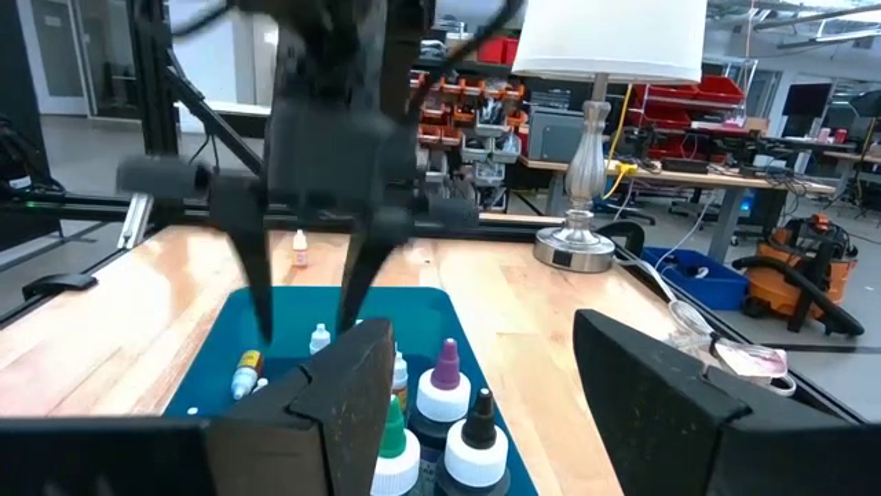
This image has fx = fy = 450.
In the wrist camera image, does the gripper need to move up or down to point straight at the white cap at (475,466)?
Down.
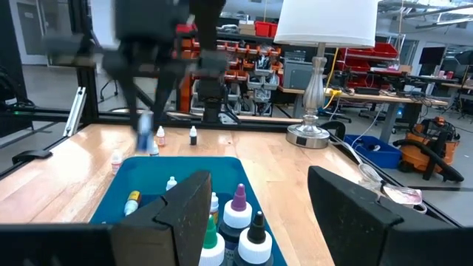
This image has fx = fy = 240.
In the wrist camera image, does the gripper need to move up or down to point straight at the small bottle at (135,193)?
Down.
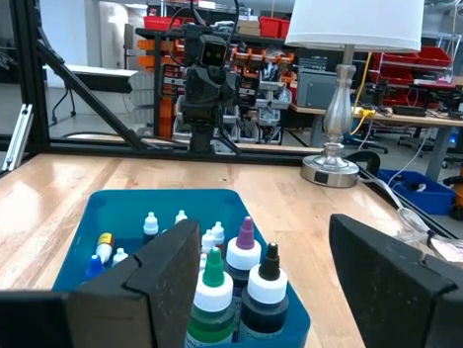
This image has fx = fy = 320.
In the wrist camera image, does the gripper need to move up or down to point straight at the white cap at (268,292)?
Down.
